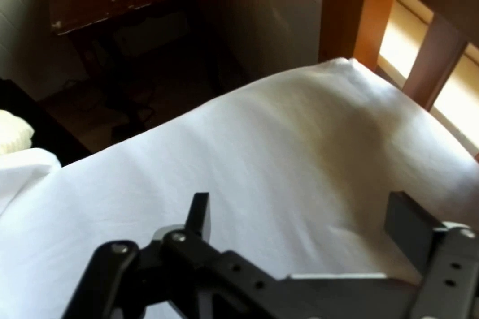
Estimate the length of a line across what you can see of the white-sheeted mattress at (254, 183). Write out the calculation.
True size ~ 37.8 cm
Endpoints: (4, 213), (472, 158)
Size in the image = sqrt((472 - 4)**2 + (213 - 158)**2) = 471 px
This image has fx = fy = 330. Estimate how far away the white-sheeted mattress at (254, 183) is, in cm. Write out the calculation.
Distance = focal length * true size / size in the image = 330 * 37.8 / 471 = 26.5 cm
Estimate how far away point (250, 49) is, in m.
1.17
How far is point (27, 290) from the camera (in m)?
0.24
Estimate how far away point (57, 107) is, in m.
1.43
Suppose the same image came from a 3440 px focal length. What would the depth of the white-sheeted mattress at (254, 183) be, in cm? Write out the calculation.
Distance = focal length * true size / size in the image = 3440 * 37.8 / 471 = 276.1 cm
